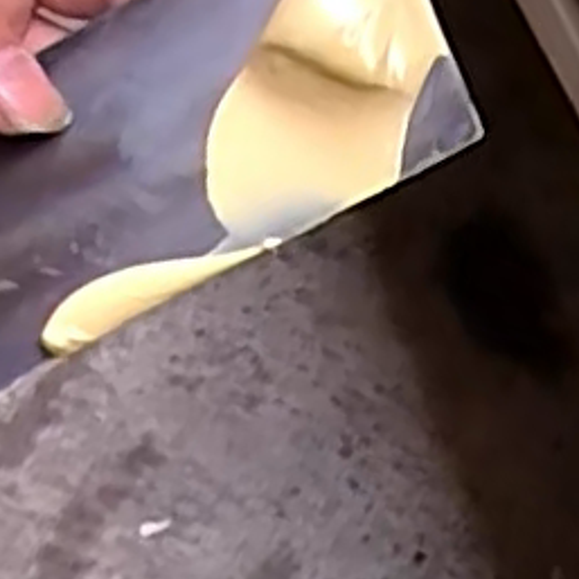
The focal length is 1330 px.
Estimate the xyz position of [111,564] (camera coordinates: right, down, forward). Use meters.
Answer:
(-0.089, 0.139, 0.689)

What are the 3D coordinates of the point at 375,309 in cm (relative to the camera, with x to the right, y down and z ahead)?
(5.1, 1.2, 79.4)

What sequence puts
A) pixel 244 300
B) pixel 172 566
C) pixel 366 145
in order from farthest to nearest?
pixel 244 300, pixel 172 566, pixel 366 145

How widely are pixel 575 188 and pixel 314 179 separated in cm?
59.6

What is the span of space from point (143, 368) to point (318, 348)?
0.10 m

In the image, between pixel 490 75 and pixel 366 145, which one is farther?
pixel 490 75

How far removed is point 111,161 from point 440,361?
1.670 ft

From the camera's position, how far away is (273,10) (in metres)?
0.28

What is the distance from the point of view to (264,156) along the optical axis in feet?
0.90

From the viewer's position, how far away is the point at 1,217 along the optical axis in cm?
29.0

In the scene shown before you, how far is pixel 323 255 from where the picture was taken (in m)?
0.82

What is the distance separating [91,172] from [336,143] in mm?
55

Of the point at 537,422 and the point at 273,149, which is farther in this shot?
the point at 537,422

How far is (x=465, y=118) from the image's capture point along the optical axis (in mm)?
270

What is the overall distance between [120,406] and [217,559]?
0.11 meters

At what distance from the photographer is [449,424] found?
751 mm

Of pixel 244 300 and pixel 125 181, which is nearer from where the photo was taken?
pixel 125 181

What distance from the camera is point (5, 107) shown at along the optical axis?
28.5 centimetres

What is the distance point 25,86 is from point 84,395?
47.2 centimetres

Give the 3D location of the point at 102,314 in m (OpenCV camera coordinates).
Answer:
(-0.037, 0.005, 0.269)

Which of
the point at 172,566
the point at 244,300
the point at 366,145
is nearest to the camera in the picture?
the point at 366,145

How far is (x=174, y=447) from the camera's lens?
730 millimetres

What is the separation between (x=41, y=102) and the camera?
0.952 ft
